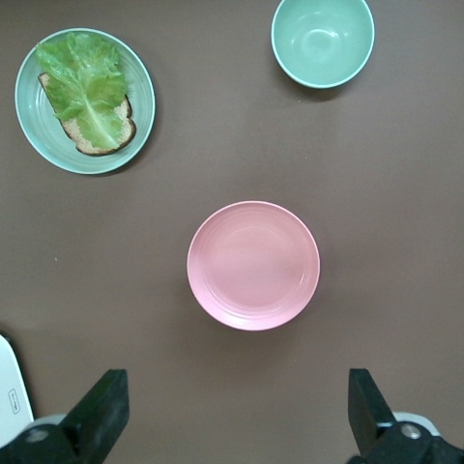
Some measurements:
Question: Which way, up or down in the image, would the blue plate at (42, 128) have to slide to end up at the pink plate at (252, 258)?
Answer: down

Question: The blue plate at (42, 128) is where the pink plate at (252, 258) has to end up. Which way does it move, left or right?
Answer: left

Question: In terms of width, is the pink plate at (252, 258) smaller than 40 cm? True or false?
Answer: true

